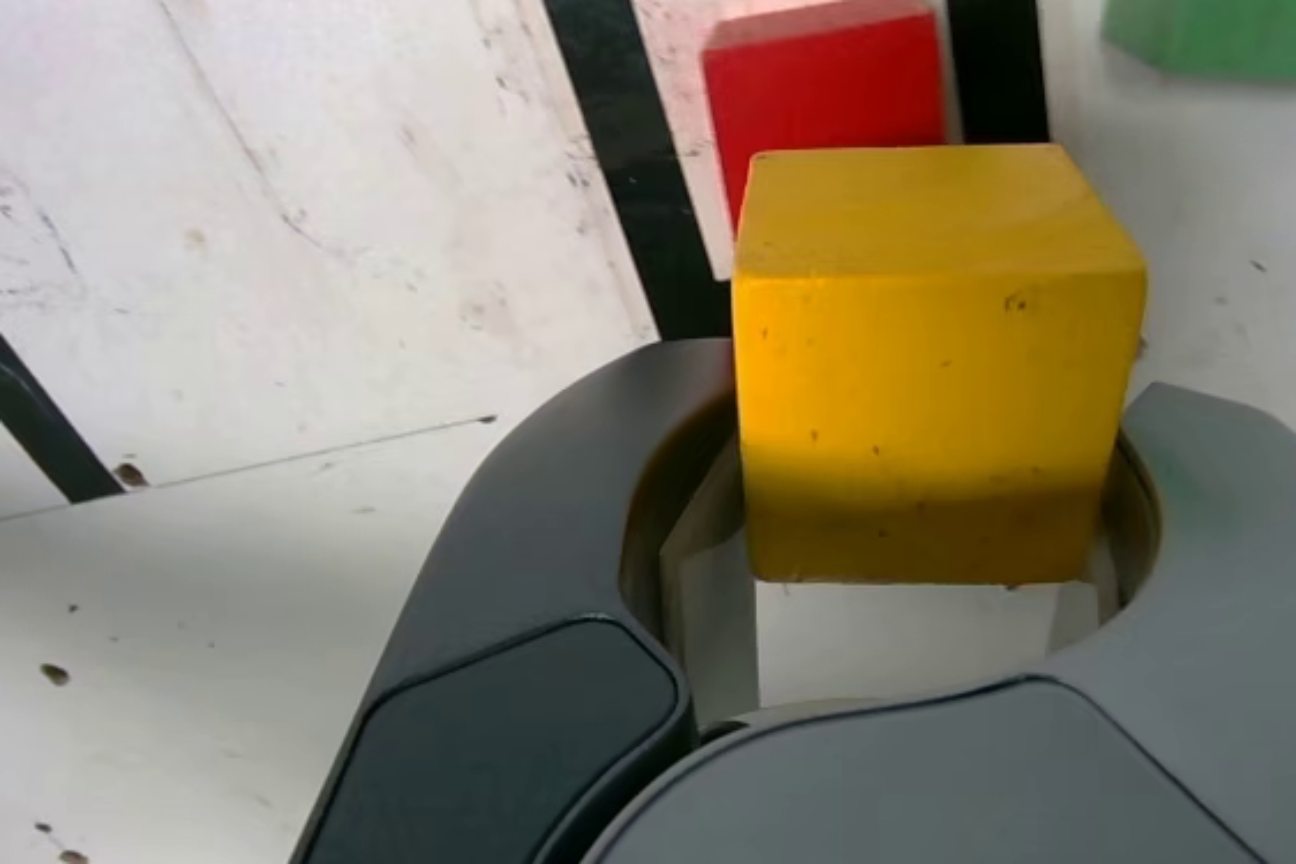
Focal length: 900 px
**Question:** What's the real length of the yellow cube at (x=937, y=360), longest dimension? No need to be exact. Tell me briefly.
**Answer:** close to 5 cm

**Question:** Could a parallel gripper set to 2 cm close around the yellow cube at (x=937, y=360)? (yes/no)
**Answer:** No.

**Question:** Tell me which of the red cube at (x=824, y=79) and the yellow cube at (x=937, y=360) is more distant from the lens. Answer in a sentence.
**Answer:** The red cube lies farther out.

